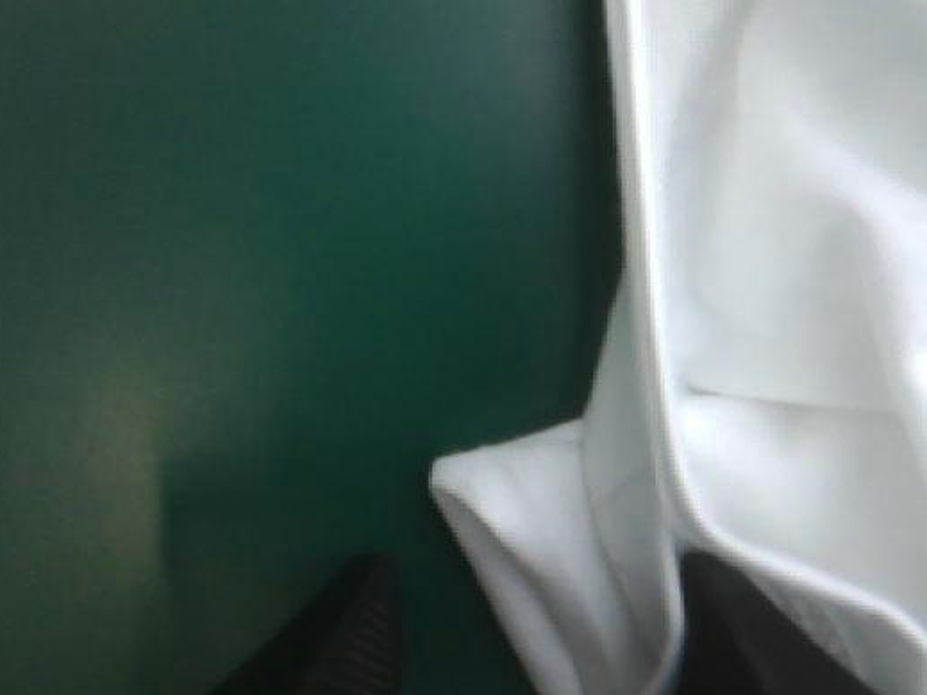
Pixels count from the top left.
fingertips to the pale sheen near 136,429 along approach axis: 0.5 centimetres.
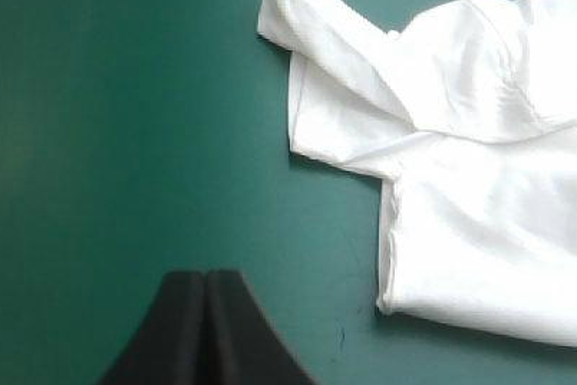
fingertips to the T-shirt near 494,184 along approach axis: 23.7 centimetres.
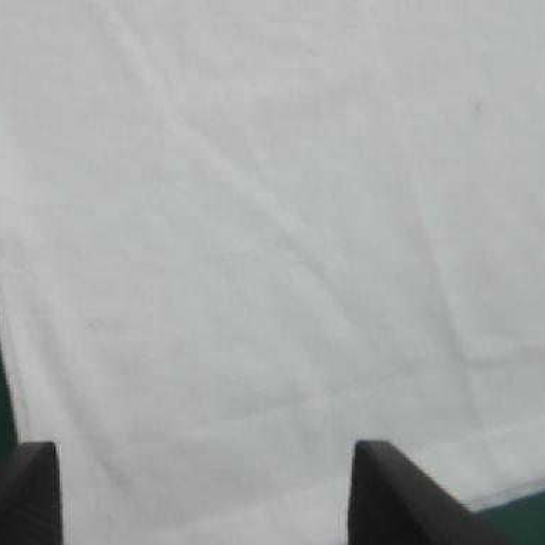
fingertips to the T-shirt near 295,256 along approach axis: 14.5 centimetres.
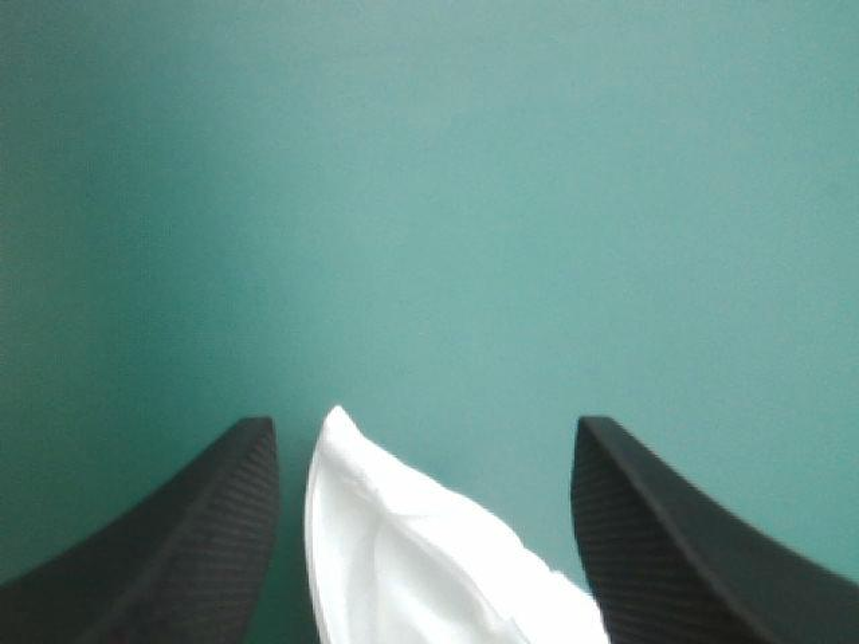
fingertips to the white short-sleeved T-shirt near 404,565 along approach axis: 4.3 centimetres.
